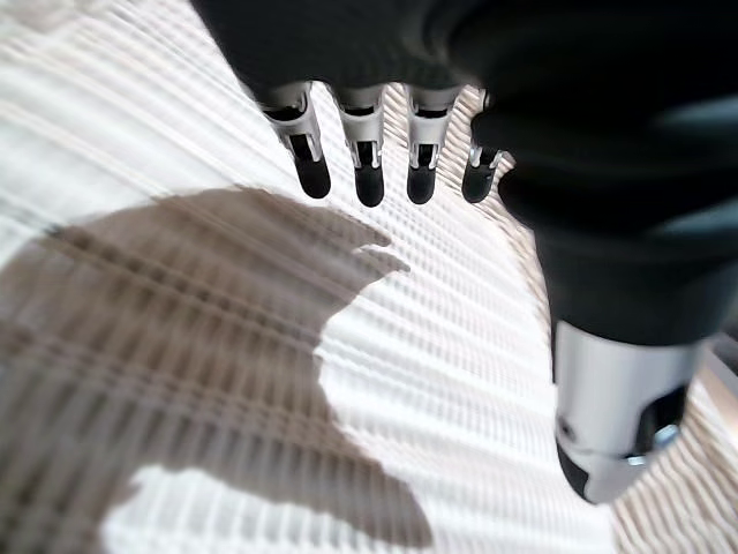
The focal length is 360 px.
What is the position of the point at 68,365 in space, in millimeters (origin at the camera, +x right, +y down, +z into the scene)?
(-75, 16, 88)

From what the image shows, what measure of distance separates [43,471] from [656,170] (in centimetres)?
12.3

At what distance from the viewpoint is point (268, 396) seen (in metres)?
0.12

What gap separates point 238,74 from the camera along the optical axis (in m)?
0.08

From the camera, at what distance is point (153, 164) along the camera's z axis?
13.1 cm

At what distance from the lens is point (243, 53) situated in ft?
0.23

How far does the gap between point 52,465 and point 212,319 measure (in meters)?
0.05

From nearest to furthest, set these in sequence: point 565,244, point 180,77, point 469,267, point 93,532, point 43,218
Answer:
point 565,244
point 93,532
point 43,218
point 180,77
point 469,267

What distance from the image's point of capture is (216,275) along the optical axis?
4.93 inches

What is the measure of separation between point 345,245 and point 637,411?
138 millimetres

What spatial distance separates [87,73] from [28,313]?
0.10 metres

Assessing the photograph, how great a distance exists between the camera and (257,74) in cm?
7.4

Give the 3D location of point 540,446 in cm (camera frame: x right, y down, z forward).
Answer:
(8.8, 8.0, 19.5)

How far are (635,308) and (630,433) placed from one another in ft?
0.10

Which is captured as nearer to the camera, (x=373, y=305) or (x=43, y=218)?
(x=43, y=218)

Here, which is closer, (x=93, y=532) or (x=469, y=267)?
(x=93, y=532)

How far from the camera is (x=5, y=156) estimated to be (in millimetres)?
101

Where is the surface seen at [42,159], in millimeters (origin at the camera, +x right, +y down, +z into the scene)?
(-99, -41, 107)

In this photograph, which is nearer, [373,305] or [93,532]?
[93,532]

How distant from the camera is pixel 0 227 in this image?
0.303ft

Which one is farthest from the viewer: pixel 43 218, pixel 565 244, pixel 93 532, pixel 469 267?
pixel 469 267

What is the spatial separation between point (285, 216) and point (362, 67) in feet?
0.34

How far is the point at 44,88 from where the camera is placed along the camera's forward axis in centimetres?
11.7
